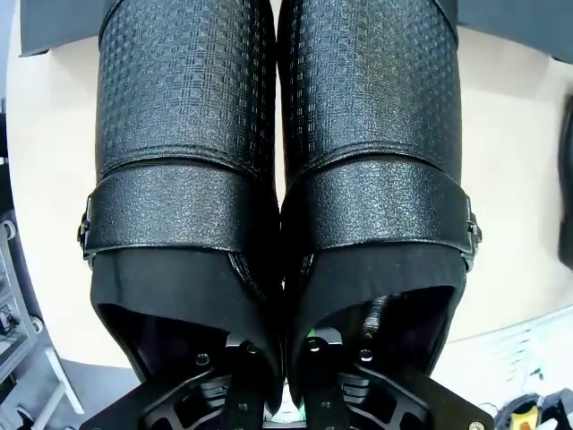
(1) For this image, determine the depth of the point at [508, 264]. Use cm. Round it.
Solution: 36
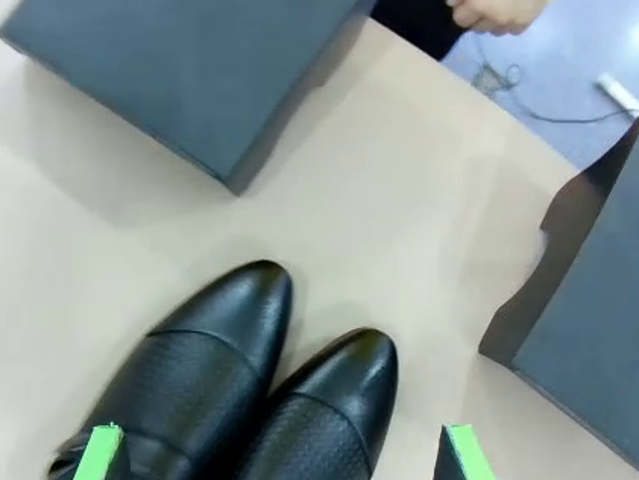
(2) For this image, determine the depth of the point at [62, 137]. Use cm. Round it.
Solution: 38
